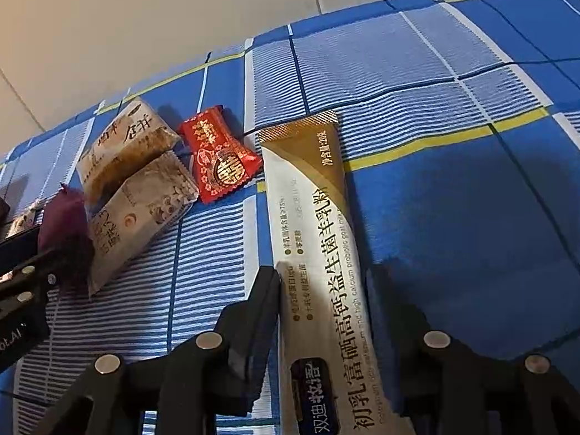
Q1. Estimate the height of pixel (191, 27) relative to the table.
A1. 1.8 centimeters

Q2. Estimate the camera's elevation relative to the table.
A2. 12.4 centimeters

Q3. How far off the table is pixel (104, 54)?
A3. 3.5 centimeters

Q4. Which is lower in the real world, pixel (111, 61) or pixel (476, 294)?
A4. pixel (476, 294)

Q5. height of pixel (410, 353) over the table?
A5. 4.0 centimeters

